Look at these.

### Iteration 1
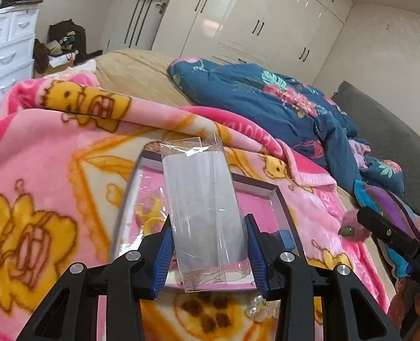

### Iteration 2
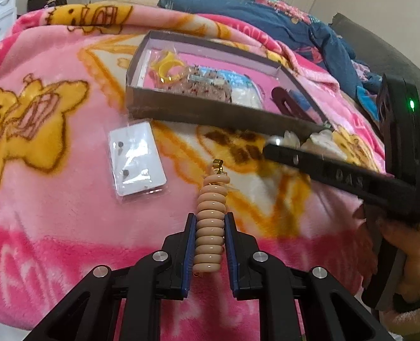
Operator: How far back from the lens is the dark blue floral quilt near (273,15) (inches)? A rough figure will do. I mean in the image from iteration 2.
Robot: 19
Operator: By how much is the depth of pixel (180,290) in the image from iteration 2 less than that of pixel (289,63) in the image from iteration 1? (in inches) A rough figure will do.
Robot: 90
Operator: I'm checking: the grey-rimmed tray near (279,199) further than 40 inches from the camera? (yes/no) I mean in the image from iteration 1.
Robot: no
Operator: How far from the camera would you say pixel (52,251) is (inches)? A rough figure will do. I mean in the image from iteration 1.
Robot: 7
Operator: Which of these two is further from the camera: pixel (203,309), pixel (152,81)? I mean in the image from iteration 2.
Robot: pixel (152,81)
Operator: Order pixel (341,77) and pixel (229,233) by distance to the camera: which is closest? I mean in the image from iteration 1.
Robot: pixel (229,233)
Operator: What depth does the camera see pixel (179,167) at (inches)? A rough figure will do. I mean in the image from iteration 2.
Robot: 7
